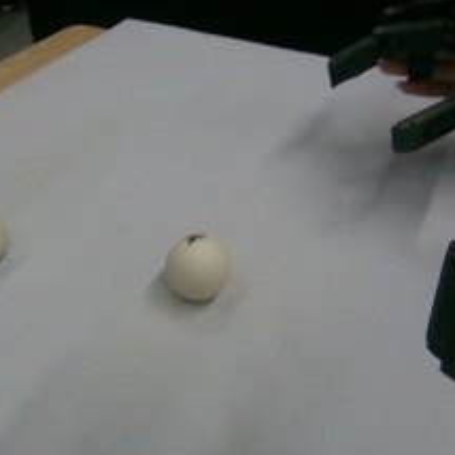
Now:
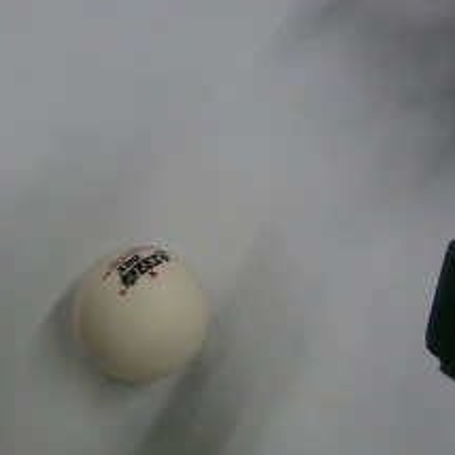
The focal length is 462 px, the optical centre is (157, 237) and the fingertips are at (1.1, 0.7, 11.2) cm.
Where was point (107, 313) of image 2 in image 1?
[181, 255]
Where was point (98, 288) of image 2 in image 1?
[177, 246]
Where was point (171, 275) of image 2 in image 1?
[210, 242]
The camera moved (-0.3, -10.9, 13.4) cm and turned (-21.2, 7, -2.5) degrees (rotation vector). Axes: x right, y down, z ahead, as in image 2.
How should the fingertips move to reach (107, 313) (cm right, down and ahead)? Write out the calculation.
Match in image 1: (181, 255)
Lens distortion: small
Without the rotation = (181, 255) rotated by (21.2, -7, 2.5) degrees = (127, 78)
Shift in y = 78 - 313 = -235 px
Pixels from centre = 78 - 237 = -159 px
Depth = (focal length × move down - pixels from centre × move ahead) / shift = (462 × (-10.9) - (-159) × 13.4) / (-235) = (-5035.8 - (-2130.6)) / (-235) = -2905.2 / (-235) = 12.4 cm
Right of the camera = (x - centre x) × depth / focal length = (107 - 157) × 12.4 / 462 = -1.3 cm
Down from the camera = (y - centre y) × depth / focal length = (313 - 237) × 12.4 / 462 = 2.0 cm
From the fingertips = (right, down, depth) - fingertips = (-1.3, 2.0, 12.4) - (1.1, 0.7, 11.2) = (-2.4, 1.3, 1.2) cm
Would the fingertips close on that exact spot? maybe
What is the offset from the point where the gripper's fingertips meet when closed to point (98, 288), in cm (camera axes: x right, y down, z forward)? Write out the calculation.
Match in image 1: (177, 246)
Lens distortion: small
Without the rotation = (177, 246) rotated by (21.2, -7, 2.5) degrees = (123, 67)
Shift in y = 67 - 288 = -221 px
Pixels from centre = 67 - 237 = -170 px
Depth = (focal length × move down - pixels from centre × move ahead) / shift = (462 × (-10.9) - (-170) × 13.4) / (-221) = (-5035.8 - (-2278)) / (-221) = -2757.8 / (-221) = 12.5 cm
Right of the camera = (x - centre x) × depth / focal length = (98 - 157) × 12.5 / 462 = -1.6 cm
Down from the camera = (y - centre y) × depth / focal length = (288 - 237) × 12.5 / 462 = 1.4 cm
From the fingertips = (right, down, depth) - fingertips = (-1.6, 1.4, 12.5) - (1.1, 0.7, 11.2) = (-2.7, 0.7, 1.3) cm
Would the fingertips close on that exact spot? maybe
